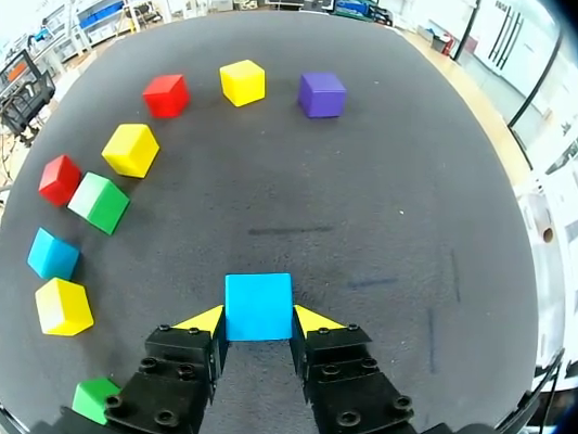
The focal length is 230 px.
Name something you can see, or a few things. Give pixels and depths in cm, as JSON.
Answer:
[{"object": "held blue cube", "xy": [258, 302], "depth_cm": 9.8}, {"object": "purple cube", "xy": [322, 93], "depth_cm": 16.2}]

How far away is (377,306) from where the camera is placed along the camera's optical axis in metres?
0.124

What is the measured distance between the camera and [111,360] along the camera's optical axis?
91 mm

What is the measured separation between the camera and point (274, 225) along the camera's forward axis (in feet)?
0.463

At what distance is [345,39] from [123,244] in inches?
16.02

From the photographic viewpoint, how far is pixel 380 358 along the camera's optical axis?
110mm

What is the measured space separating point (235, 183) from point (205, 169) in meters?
0.027

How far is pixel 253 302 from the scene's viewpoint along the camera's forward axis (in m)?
0.097

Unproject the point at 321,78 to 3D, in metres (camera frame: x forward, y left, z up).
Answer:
(0.167, -0.030, 0.117)

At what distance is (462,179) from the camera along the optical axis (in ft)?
0.581

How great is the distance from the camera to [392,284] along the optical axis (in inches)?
5.14

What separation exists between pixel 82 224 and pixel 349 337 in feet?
0.644

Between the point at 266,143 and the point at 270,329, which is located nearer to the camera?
the point at 270,329

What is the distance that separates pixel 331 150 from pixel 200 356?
0.159 m

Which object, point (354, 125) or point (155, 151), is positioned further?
point (354, 125)

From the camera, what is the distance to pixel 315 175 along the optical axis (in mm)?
159

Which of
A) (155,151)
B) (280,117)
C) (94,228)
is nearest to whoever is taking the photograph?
(94,228)

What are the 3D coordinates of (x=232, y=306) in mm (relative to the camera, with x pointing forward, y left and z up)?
(94, 24, -40)
